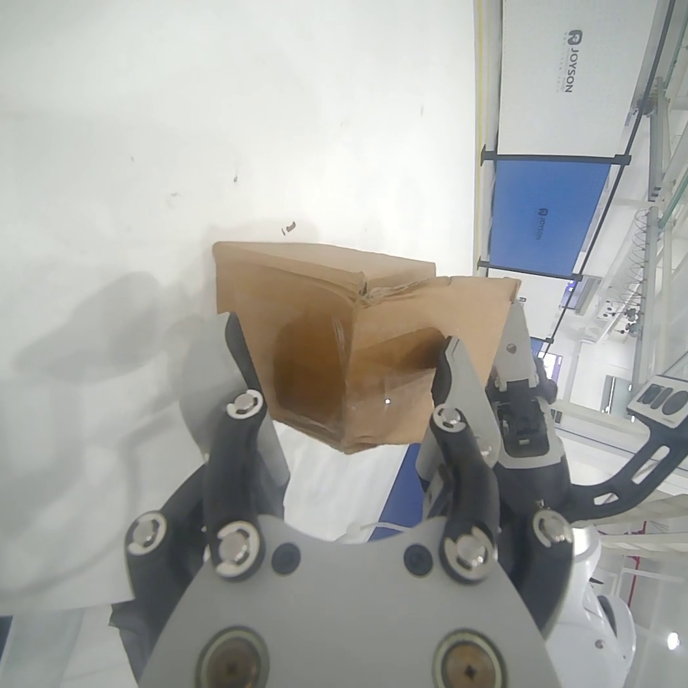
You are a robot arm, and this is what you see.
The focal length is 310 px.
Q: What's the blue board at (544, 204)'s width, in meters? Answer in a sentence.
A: The estimated width of the blue board at (544, 204) is 0.913 meters.
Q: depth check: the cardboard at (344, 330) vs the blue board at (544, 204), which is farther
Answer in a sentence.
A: Of the cardboard at (344, 330) and the blue board at (544, 204), the camera is farther from the blue board.
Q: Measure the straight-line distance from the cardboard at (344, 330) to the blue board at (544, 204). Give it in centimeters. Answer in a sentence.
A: The straight-line distance between the cardboard at (344, 330) and the blue board at (544, 204) is 368.5 centimeters.
